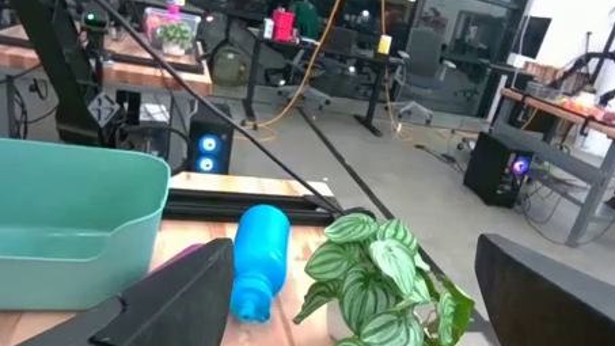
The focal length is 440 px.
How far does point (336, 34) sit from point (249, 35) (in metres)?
1.07

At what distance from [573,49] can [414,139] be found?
1752 millimetres

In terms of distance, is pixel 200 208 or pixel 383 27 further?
pixel 383 27

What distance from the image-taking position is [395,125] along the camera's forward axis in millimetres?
5010

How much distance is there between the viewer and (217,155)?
2.38 meters

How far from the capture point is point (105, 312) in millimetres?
68

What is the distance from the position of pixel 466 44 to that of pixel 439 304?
516.2cm

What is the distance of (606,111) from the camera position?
277.6 centimetres

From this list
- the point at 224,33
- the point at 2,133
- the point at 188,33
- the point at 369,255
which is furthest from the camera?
the point at 224,33

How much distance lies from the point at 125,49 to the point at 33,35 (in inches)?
53.24

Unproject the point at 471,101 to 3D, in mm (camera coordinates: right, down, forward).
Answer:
(1977, -862, 5255)

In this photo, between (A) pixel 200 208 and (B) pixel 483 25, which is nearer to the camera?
(A) pixel 200 208

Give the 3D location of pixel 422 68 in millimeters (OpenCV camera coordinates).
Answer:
(1218, -1096, 4637)

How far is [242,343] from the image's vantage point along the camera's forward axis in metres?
0.46

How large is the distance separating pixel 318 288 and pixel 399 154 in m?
3.81

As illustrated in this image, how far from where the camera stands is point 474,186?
351.2 cm

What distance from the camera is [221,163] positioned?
2412 millimetres

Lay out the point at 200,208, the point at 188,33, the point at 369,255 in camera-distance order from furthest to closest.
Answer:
1. the point at 188,33
2. the point at 200,208
3. the point at 369,255

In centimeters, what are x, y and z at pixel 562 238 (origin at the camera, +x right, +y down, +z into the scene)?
(178.9, 45.6, 299.4)

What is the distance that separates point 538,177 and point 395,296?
3.35 meters

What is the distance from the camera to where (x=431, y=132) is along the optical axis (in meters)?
5.08

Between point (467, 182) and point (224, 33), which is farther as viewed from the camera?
point (224, 33)

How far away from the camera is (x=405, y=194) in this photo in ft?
10.55
